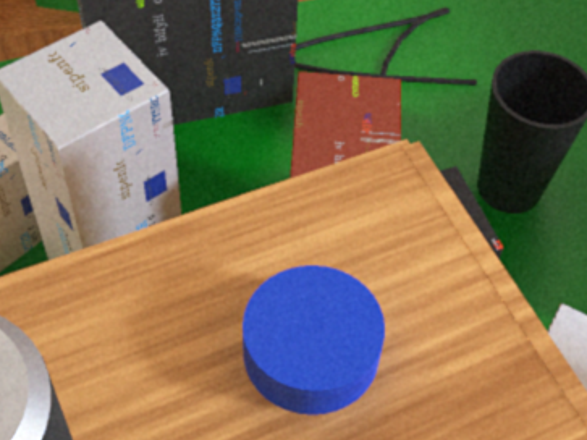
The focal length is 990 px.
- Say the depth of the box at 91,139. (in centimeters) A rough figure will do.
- 53 centimeters or so.
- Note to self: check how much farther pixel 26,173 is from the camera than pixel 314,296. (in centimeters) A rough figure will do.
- Pixel 26,173 is 24 centimeters farther back.
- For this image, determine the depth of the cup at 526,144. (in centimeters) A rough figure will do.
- Looks like 68 centimeters.
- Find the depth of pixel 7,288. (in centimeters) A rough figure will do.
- Close to 39 centimeters.
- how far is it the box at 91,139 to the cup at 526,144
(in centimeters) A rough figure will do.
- About 31 centimeters apart.
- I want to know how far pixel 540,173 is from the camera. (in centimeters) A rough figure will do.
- 71 centimeters from the camera.
